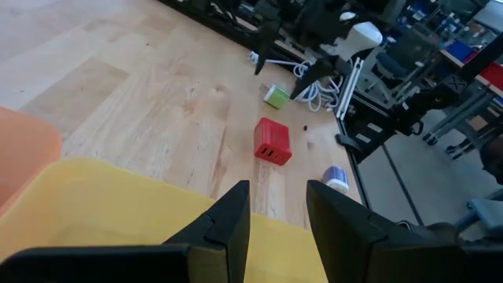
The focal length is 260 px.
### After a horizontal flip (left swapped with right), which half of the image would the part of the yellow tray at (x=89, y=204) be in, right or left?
right

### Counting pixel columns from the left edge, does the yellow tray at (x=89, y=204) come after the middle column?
no

